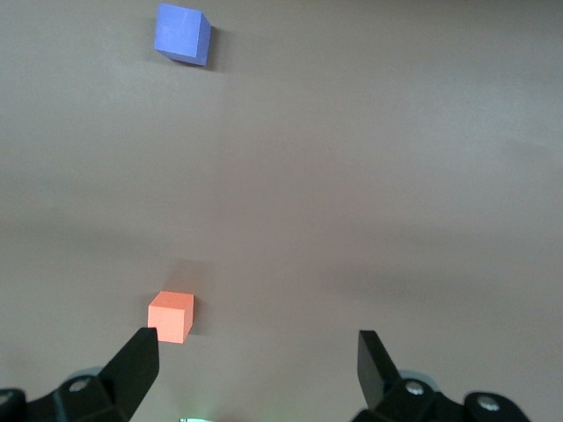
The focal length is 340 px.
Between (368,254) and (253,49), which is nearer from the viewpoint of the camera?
(253,49)

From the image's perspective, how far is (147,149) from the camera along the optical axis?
1.836ft

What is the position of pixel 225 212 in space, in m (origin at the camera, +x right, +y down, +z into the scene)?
(-0.099, 0.000, 0.582)

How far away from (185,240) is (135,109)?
0.755ft

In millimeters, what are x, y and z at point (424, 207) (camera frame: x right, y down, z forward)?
(240, -9, 580)

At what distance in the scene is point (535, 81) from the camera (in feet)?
1.762

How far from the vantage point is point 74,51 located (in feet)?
1.731

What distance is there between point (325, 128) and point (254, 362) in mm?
449

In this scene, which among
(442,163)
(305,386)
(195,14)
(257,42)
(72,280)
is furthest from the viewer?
(305,386)

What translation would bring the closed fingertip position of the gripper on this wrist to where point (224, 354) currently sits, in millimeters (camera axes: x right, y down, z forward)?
(-101, 210, 478)

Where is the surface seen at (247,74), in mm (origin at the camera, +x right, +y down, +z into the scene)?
(-57, -218, 535)

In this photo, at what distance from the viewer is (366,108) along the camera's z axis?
0.546 meters

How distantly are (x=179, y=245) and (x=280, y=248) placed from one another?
177mm

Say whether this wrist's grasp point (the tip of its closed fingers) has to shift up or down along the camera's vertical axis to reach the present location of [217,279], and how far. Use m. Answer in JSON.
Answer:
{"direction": "down", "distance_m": 0.060}

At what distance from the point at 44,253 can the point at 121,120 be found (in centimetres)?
27.9

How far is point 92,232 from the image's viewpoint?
59.0 centimetres

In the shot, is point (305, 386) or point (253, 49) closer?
point (253, 49)

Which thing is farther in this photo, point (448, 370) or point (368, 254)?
point (448, 370)

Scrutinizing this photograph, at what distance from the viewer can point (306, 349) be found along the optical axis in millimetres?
638

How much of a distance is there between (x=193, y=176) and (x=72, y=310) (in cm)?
34.5

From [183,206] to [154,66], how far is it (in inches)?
8.94

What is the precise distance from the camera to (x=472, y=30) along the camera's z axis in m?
0.521

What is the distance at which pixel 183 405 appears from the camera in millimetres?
667

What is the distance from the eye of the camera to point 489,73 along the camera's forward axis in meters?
0.534

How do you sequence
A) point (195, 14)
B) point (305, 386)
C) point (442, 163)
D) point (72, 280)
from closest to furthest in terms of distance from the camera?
1. point (195, 14)
2. point (442, 163)
3. point (72, 280)
4. point (305, 386)

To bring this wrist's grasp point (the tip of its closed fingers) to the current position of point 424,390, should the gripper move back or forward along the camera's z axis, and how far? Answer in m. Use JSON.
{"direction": "back", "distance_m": 0.062}

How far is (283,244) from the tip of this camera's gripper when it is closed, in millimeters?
431
